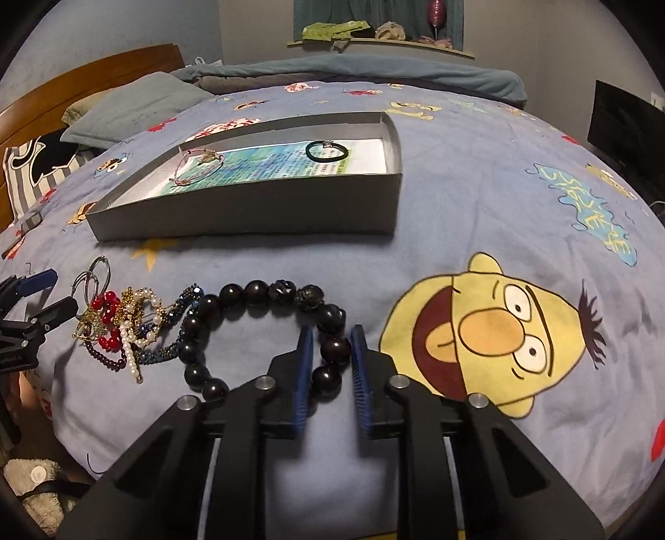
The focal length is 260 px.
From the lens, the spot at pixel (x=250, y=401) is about 0.07 m away.
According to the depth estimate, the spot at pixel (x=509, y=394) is 0.09 m from the camera.
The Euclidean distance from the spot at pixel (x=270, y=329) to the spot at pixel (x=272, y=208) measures 0.07 m.
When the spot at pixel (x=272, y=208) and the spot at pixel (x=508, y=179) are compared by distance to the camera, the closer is the spot at pixel (x=272, y=208).
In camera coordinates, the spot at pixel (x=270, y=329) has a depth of 0.13 m.
